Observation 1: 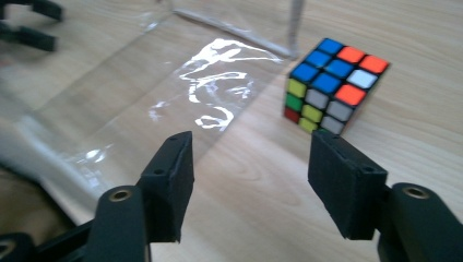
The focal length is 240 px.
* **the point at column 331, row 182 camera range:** 83 millimetres
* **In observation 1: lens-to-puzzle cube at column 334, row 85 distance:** 172 millimetres
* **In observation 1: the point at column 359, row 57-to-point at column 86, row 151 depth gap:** 49 millimetres
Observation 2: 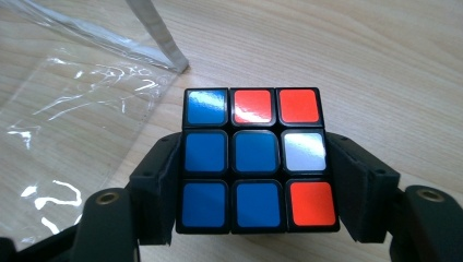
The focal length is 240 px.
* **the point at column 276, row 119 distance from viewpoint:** 93 millimetres
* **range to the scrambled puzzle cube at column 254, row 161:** 88 millimetres
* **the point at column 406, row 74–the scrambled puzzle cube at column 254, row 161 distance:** 150 millimetres
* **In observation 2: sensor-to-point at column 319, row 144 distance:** 89 millimetres
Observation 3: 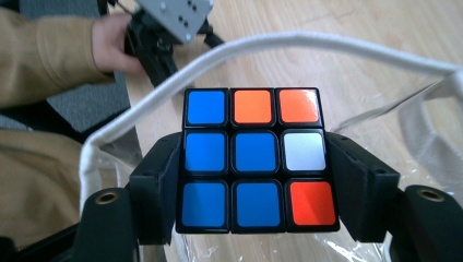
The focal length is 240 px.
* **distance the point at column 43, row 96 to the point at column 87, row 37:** 121 millimetres
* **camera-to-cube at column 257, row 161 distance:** 89 millimetres
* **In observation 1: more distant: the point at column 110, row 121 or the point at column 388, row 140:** the point at column 110, row 121
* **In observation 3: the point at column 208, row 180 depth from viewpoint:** 87 millimetres
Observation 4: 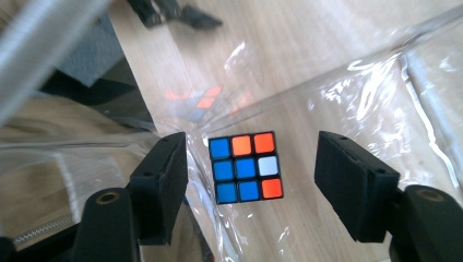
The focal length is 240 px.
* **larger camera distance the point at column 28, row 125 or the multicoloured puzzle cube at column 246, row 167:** the point at column 28, row 125
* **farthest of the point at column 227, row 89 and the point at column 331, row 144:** the point at column 227, row 89
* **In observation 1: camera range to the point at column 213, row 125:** 234 millimetres
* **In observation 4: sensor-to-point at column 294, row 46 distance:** 242 millimetres
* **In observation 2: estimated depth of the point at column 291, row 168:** 86 millimetres
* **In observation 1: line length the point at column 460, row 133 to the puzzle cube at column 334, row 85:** 130 millimetres
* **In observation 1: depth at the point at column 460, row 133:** 203 millimetres
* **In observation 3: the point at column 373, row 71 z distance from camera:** 359 millimetres
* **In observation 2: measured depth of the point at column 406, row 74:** 167 millimetres
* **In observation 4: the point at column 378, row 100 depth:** 233 millimetres
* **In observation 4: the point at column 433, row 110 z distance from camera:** 227 millimetres
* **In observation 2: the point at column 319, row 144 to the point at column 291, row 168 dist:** 14 millimetres
